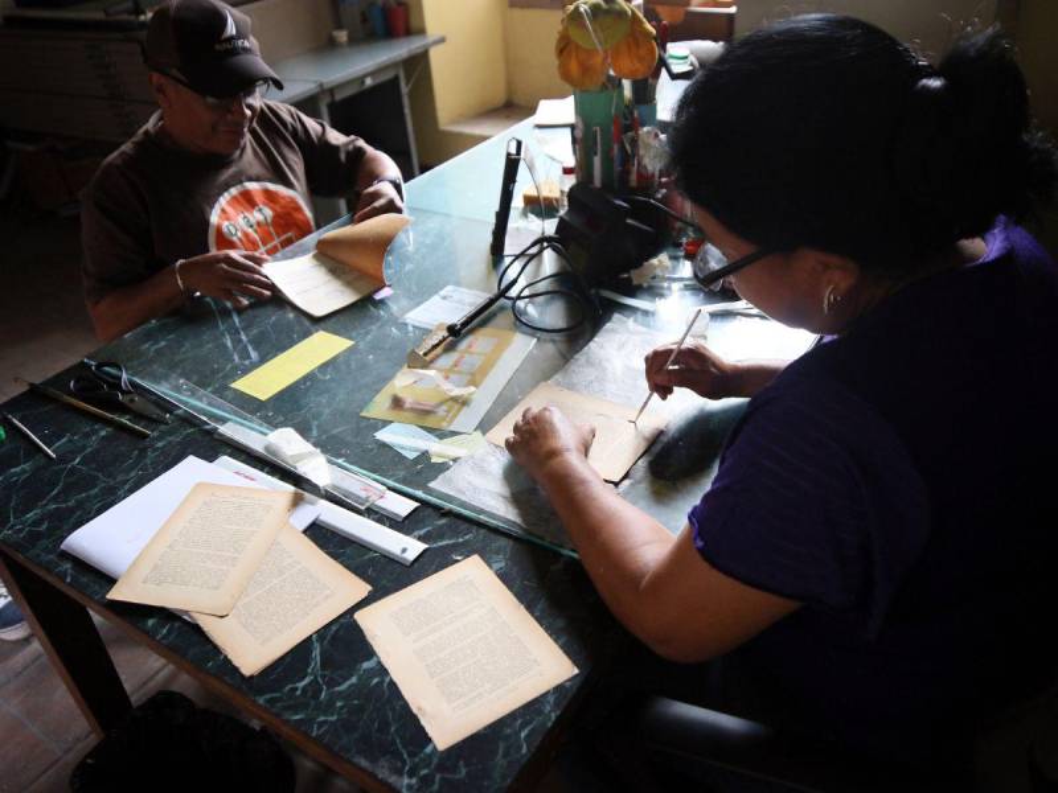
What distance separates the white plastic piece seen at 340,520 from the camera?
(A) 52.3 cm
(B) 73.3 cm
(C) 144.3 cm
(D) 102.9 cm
(D) 102.9 cm
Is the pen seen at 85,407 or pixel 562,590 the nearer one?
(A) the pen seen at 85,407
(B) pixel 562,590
(B) pixel 562,590
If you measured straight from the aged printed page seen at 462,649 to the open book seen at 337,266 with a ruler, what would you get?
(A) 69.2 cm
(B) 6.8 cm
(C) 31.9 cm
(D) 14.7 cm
(A) 69.2 cm
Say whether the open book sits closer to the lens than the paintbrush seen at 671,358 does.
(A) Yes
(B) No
(B) No
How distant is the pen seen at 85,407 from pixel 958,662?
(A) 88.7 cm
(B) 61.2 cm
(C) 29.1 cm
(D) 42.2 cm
(A) 88.7 cm
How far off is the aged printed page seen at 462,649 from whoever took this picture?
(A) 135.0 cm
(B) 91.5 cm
(B) 91.5 cm
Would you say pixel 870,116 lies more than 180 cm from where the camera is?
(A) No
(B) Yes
(A) No
